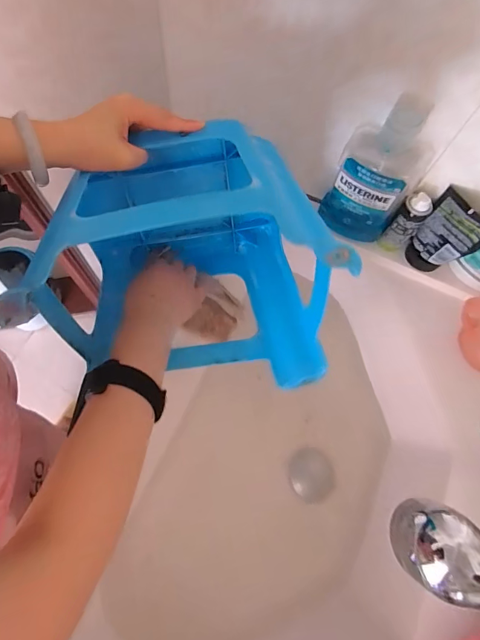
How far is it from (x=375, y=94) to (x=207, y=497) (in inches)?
22.71

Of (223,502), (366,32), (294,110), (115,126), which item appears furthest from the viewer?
(223,502)

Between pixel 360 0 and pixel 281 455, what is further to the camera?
pixel 281 455

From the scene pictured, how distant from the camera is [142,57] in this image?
1.342 feet

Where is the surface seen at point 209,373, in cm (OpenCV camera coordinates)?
(-5.9, 6.9, 66.3)

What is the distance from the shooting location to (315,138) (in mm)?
474

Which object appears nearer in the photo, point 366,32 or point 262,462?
point 366,32

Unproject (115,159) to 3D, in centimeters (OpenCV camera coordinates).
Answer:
(-11.9, -15.3, 32.0)

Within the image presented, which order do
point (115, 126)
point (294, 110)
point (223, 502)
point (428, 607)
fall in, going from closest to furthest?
point (115, 126), point (294, 110), point (428, 607), point (223, 502)

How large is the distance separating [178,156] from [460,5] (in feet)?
0.942

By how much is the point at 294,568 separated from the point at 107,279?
43.1 cm

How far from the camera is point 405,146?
40.3cm

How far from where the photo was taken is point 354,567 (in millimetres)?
569

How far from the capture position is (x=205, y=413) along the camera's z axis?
0.663m

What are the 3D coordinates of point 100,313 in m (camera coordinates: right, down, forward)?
(-0.186, -0.018, 0.490)

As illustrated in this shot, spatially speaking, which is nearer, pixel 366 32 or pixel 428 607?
pixel 366 32

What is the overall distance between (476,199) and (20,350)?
131.6 centimetres

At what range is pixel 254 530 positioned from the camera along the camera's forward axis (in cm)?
60.9

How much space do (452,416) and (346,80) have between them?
44.7cm

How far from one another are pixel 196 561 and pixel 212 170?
0.500 meters

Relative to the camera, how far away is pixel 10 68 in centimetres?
38.6

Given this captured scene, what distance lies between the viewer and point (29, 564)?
0.822 ft

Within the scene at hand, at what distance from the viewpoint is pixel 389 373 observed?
0.654m
